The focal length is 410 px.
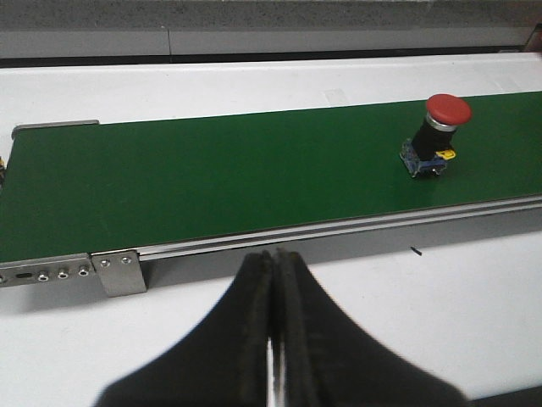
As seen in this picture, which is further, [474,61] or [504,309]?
[474,61]

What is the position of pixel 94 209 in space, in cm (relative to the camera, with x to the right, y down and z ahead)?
(-14.7, 2.1, 34.6)

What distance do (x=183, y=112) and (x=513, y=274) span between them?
41.9 cm

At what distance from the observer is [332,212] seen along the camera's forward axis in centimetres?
36.6

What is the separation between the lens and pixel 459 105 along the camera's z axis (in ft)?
1.21

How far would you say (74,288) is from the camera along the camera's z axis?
37.2 centimetres

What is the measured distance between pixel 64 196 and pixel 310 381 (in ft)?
1.12

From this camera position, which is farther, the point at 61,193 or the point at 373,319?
the point at 373,319

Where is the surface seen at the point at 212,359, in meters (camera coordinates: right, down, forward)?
(-0.009, 0.028, 0.066)

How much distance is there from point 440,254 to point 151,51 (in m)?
0.46

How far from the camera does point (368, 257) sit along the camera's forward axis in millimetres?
420

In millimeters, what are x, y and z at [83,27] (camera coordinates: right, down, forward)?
(-243, -203, 542)

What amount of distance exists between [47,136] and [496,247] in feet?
1.53

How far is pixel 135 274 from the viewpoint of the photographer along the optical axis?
1.145ft

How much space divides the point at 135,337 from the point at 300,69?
435 mm

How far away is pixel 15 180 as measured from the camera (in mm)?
359

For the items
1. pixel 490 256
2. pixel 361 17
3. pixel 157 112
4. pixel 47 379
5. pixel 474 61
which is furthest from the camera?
pixel 474 61

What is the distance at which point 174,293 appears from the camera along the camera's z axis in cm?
37.7

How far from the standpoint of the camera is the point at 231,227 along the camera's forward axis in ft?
1.14

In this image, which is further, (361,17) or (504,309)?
(361,17)

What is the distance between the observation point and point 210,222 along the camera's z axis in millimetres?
347

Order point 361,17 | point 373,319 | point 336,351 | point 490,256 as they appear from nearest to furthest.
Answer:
point 336,351
point 373,319
point 490,256
point 361,17

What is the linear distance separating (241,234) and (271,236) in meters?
0.03
